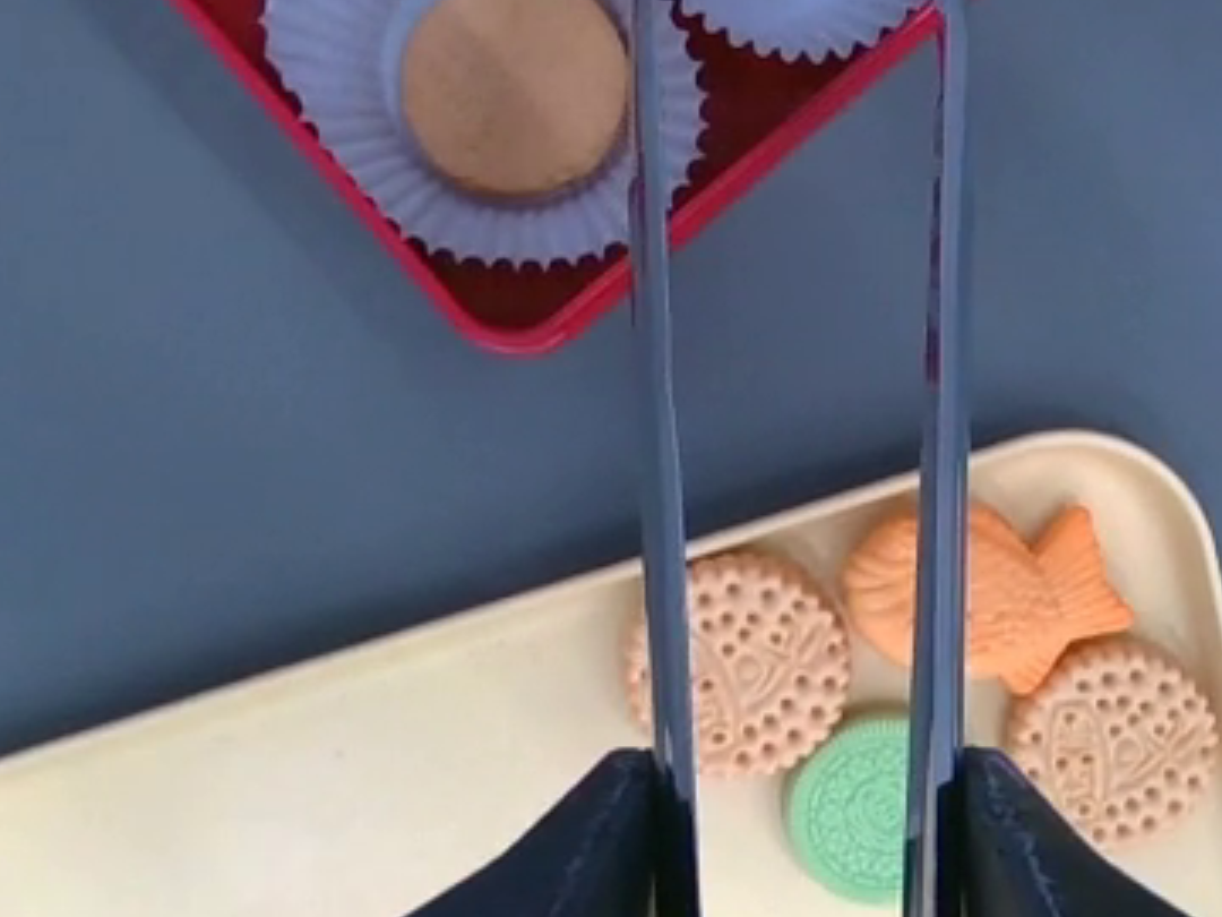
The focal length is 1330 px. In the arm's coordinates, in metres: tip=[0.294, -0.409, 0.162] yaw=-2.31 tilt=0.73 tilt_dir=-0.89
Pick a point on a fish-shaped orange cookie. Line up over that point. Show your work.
Fish-shaped orange cookie: pixel (1040, 596)
Where the gripper would land: (730, 612)
Error right in the picture: about 0.066 m
Error up in the picture: about 0.002 m
Picture right, in the arm's axes = (cos(yaw), sin(yaw)) = (cos(-2.31), sin(-2.31)) = (-0.674, -0.739)
Picture up, in the arm's axes = (-sin(yaw), cos(yaw)) = (0.739, -0.674)
Move = error right * picture right + error up * picture up = 0.066 * (-0.674, -0.739) + 0.002 * (0.739, -0.674) = (-0.043, -0.050) m
Goal = tip + move = (0.294, -0.409) + (-0.043, -0.050) = (0.251, -0.459) m
Length of the move = sqrt((-0.043)^2 + (-0.050)^2) = 0.066 m
Lined up before the move (within 0.02 m)? 0.066 >= 0.02, so no
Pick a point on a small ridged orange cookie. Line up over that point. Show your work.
Small ridged orange cookie: pixel (514, 76)
Where the gripper would land: (730, 612)
Error right in the picture: about -0.040 m
Error up in the picture: about 0.105 m
Picture right, in the arm's axes = (cos(yaw), sin(yaw)) = (cos(-2.31), sin(-2.31)) = (-0.674, -0.739)
Picture up, in the arm's axes = (-sin(yaw), cos(yaw)) = (0.739, -0.674)
Move = error right * picture right + error up * picture up = -0.040 * (-0.674, -0.739) + 0.105 * (0.739, -0.674) = (0.105, -0.041) m
Goal = tip + move = (0.294, -0.409) + (0.105, -0.041) = (0.399, -0.450) m
Length of the move = sqrt(0.105^2 + (-0.041)^2) = 0.113 m
Lined up before the move (within 0.02 m)? 0.113 >= 0.02, so no
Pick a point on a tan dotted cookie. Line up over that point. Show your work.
Tan dotted cookie: pixel (768, 643)
Where the gripper would land: (730, 612)
Error right in the picture: about 0.008 m
Error up in the picture: about -0.007 m
Picture right, in the arm's axes = (cos(yaw), sin(yaw)) = (cos(-2.31), sin(-2.31)) = (-0.674, -0.739)
Picture up, in the arm's axes = (-sin(yaw), cos(yaw)) = (0.739, -0.674)
Move = error right * picture right + error up * picture up = 0.008 * (-0.674, -0.739) + (-0.007) * (0.739, -0.674) = (-0.011, -0.001) m
Goal = tip + move = (0.294, -0.409) + (-0.011, -0.001) = (0.283, -0.410) m
Length of the move = sqrt((-0.011)^2 + (-0.001)^2) = 0.011 m
Lined up before the move (within 0.02 m)? 0.011 < 0.02, so yes
